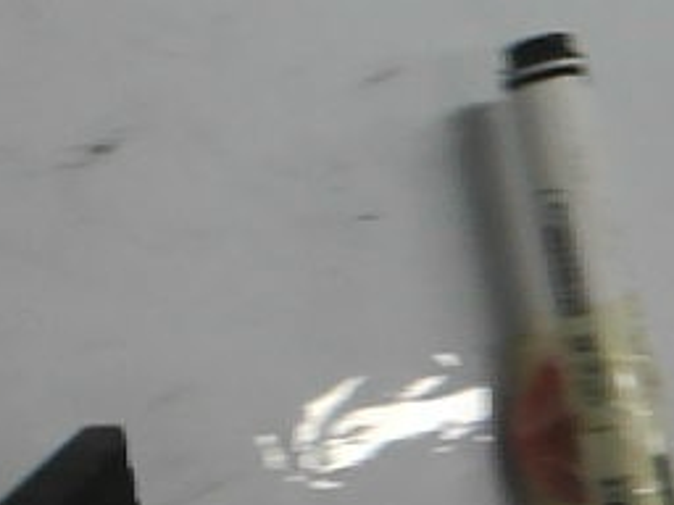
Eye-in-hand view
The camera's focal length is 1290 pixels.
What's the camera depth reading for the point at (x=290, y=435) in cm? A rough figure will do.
about 23 cm
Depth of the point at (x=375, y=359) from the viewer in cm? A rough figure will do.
about 24 cm
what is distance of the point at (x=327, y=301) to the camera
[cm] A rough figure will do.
about 23 cm
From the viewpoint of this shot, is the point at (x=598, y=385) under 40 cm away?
yes
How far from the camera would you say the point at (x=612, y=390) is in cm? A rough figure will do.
about 23 cm
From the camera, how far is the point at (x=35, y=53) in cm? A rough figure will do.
about 23 cm
